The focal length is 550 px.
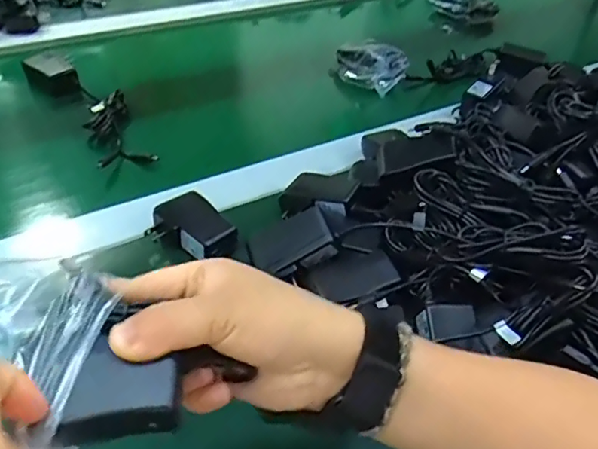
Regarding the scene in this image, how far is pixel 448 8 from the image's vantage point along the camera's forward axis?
3.273 feet

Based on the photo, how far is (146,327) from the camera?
233 mm

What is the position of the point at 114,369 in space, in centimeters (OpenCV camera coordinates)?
(-7.8, 6.1, 23.0)

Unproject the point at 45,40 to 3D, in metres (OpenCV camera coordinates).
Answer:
(-0.375, -0.272, 0.806)

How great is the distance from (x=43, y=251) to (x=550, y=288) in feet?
1.48

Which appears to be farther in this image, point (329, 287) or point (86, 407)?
point (329, 287)

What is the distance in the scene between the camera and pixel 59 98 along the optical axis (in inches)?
27.53

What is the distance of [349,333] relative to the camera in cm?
26.6

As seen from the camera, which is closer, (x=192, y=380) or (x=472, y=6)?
(x=192, y=380)

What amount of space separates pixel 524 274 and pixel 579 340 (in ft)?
0.21

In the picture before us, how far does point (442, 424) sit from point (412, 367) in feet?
0.12

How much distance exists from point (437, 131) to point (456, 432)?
11.31 inches

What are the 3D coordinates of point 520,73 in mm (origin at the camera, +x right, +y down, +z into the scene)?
(322, -220, 795)

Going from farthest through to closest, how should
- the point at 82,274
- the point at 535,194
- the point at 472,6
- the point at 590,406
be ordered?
the point at 472,6
the point at 535,194
the point at 590,406
the point at 82,274

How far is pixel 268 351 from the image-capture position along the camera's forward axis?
0.814ft

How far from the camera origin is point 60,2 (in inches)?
35.01

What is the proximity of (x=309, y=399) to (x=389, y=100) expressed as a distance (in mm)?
561

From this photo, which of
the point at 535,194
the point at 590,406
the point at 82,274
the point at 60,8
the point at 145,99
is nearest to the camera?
the point at 82,274

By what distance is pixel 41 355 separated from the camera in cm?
23.1

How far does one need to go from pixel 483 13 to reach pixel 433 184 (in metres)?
0.69

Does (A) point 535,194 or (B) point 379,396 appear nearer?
(B) point 379,396

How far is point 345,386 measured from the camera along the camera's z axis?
260mm

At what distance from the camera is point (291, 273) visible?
1.397 ft
